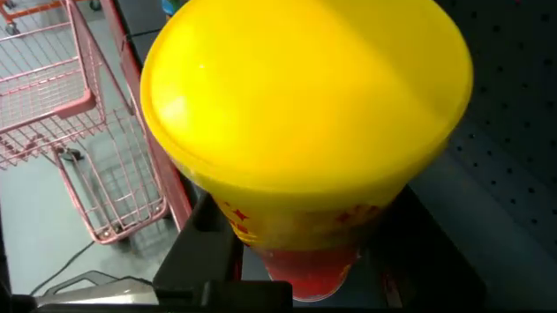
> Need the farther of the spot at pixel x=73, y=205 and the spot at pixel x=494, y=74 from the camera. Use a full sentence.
Checking the spot at pixel x=73, y=205 against the spot at pixel x=494, y=74, the farther from the camera turns out to be the spot at pixel x=73, y=205.
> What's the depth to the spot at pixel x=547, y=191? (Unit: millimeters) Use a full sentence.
The z-distance from the camera to the spot at pixel x=547, y=191 is 282 millimeters.
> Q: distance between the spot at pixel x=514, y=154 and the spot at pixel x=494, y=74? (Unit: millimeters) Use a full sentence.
A straight line from the spot at pixel x=514, y=154 to the spot at pixel x=494, y=74 would be 85 millimeters long.
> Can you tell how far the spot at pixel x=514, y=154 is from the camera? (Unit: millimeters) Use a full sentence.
The spot at pixel x=514, y=154 has a depth from the camera of 298 millimeters.
